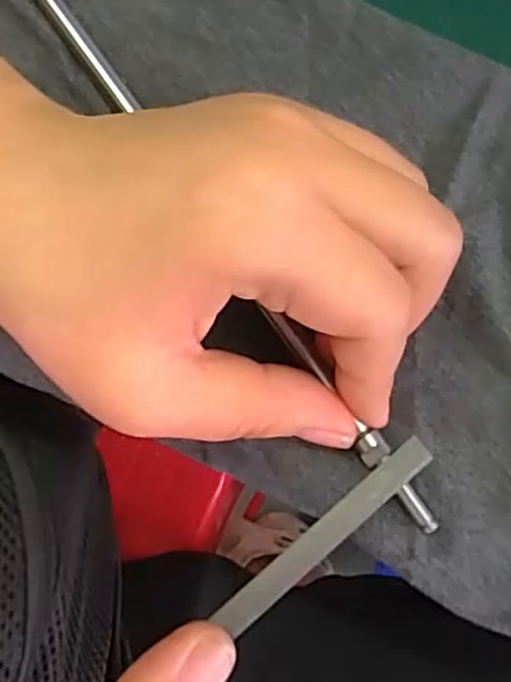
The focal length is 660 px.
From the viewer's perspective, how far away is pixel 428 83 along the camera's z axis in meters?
0.183

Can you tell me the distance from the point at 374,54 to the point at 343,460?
0.117 meters

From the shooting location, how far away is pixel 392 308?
0.137 m

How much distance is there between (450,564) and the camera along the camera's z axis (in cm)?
17.3

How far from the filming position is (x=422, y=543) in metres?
0.173

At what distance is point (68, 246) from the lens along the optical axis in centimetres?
13.4

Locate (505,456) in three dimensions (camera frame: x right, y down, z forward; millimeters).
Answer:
(64, 27, 173)

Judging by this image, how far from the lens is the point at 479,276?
0.572ft

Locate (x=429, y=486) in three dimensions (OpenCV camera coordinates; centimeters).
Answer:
(4.4, 3.4, 17.4)

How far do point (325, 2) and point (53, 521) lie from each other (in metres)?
0.234

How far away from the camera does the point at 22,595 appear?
27.6 cm

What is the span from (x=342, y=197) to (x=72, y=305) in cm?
5.9

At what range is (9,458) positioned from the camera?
0.296 meters

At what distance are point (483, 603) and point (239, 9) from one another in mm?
178

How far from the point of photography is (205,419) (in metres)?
0.153

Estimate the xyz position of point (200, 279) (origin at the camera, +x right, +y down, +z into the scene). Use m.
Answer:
(-0.010, -0.013, 0.127)
